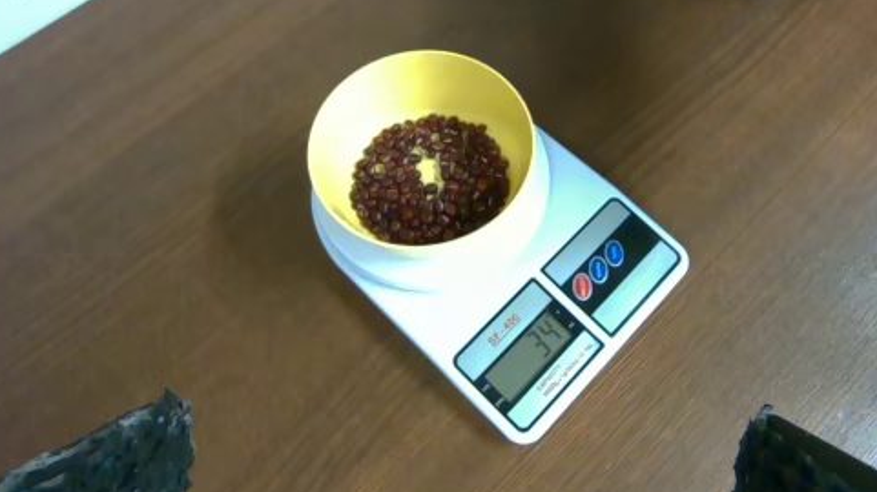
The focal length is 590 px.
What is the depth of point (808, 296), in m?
0.36
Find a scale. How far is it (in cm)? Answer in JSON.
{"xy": [522, 334], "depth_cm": 33.3}
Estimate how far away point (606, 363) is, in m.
0.34
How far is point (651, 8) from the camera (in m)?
0.45
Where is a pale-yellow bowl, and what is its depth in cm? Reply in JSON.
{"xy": [418, 84], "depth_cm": 34.7}
